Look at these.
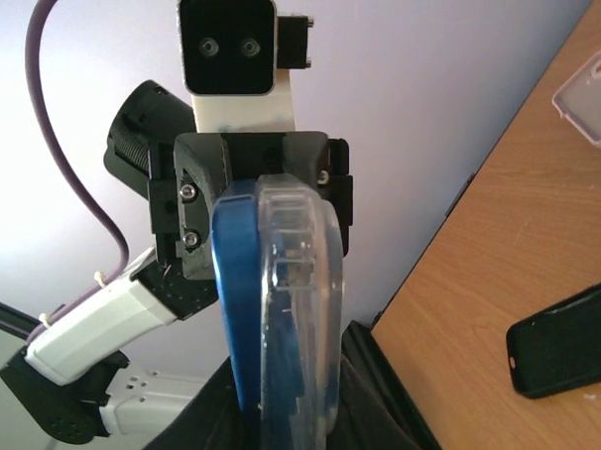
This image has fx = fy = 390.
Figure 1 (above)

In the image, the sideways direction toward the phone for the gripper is right.
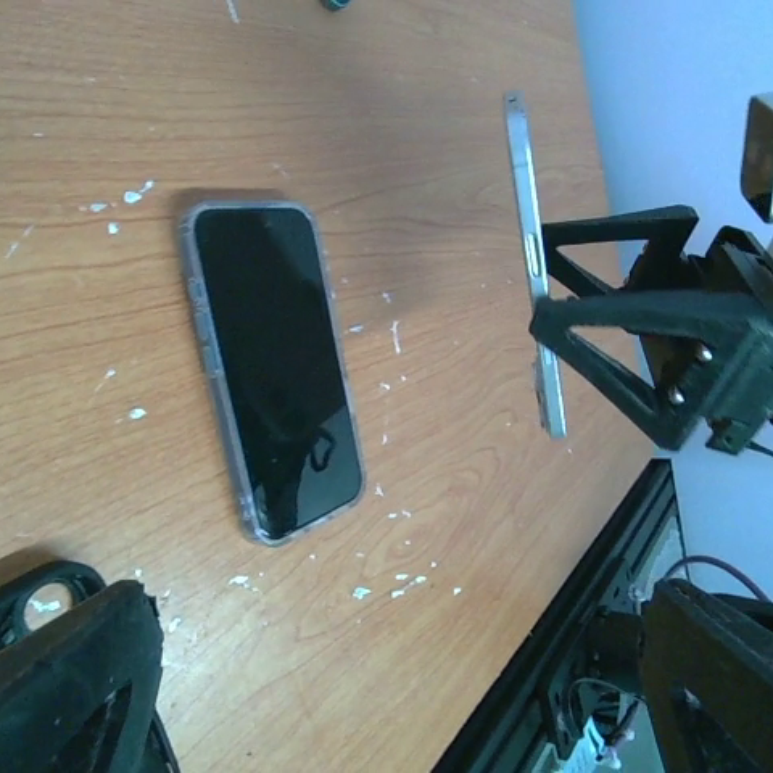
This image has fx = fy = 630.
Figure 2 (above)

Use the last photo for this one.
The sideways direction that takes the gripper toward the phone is left.
